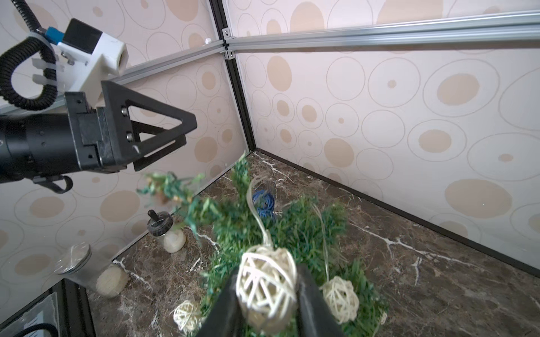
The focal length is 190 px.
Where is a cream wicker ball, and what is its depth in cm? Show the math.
Position in the image: (267, 277)
Edges: (235, 289), (295, 290)
Size in the image = √((295 - 235)² + (290 - 289)²) = 60 px
Actual size ≈ 2.4 cm
Depth = focal length · actual size / size in the image = 190 · 2.4 / 60 = 7.6 cm
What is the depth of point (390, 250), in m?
0.475
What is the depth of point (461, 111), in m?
0.374
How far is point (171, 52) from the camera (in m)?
0.584
